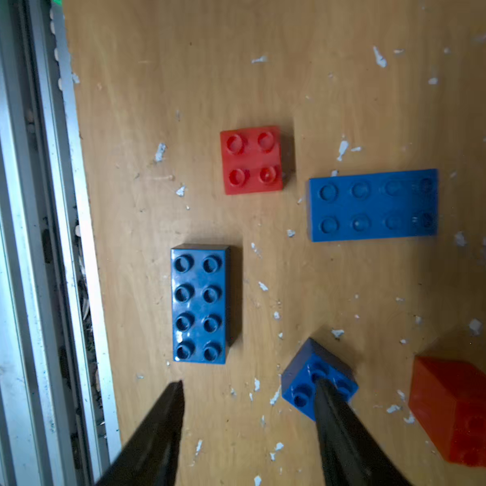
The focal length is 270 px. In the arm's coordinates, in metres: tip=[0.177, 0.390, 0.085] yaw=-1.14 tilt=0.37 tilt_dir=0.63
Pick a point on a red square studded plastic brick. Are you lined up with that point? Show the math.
Red square studded plastic brick: pixel (470, 417)
Where the gripper would land: (252, 313)
Gap right in the picture ≈ 0.106 m
Gap up in the picture ≈ -0.032 m
Picture right, in the arm's axes = (cos(yaw), sin(yaw)) = (cos(-1.14), sin(-1.14)) = (0.418, -0.909)
Picture up, in the arm's axes = (-sin(yaw), cos(yaw)) = (0.909, 0.418)
Move = gap right × picture right + gap up × picture up = 0.106 × (0.418, -0.909) + (-0.032) × (0.909, 0.418) = (0.015, -0.110) m
Target = tip + move = (0.177, 0.390) + (0.015, -0.110) = (0.192, 0.280) m
Distance to move = √(0.015² + (-0.110)²) = 0.111 m
Lined up (within 0.02 m)? 0.111 ≥ 0.02, so no
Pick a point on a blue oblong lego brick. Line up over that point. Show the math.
Blue oblong lego brick: pixel (367, 206)
Where the gripper would land: (252, 313)
Gap right in the picture ≈ 0.059 m
Gap up in the picture ≈ 0.062 m
Picture right, in the arm's axes = (cos(yaw), sin(yaw)) = (cos(-1.14), sin(-1.14)) = (0.418, -0.909)
Picture up, in the arm's axes = (-sin(yaw), cos(yaw)) = (0.909, 0.418)
Move = gap right × picture right + gap up × picture up = 0.059 × (0.418, -0.909) + 0.062 × (0.909, 0.418) = (0.081, -0.028) m
Target = tip + move = (0.177, 0.390) + (0.081, -0.028) = (0.258, 0.362) m
Distance to move = √(0.081² + (-0.028)²) = 0.086 m
Lined up before moving (within 0.02 m)? 0.086 ≥ 0.02, so no
